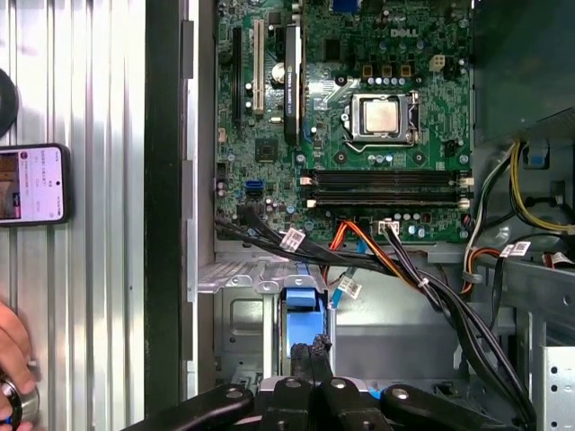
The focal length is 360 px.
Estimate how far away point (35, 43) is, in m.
0.360
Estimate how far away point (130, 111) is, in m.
0.359
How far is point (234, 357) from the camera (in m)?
0.353
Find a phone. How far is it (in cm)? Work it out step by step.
Pixel: (34, 193)
Opposite edges: (35, 145), (35, 224)
Span in pixels = 224 - 145 = 79 px
Physical span ≈ 7.9 cm
Distance = focal length · physical span / span in pixels = 360 · 7.9 / 79 = 36.0 cm
